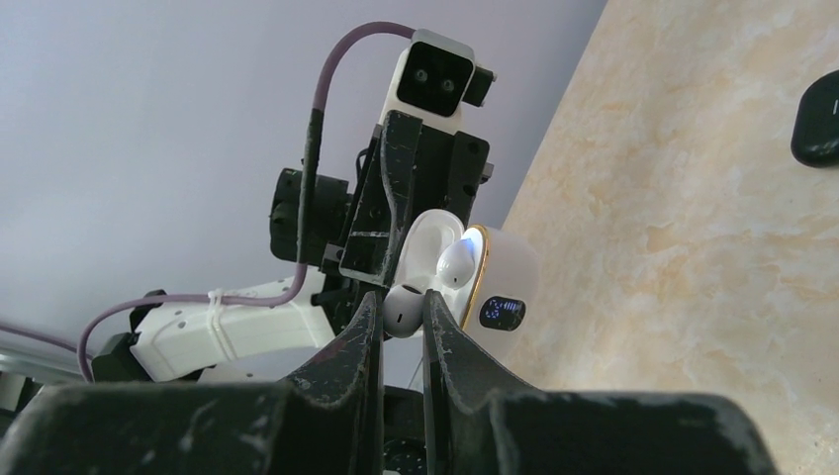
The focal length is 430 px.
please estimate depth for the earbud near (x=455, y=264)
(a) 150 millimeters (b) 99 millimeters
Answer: (a) 150 millimeters
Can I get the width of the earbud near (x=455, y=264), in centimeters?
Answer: 1.6 centimeters.
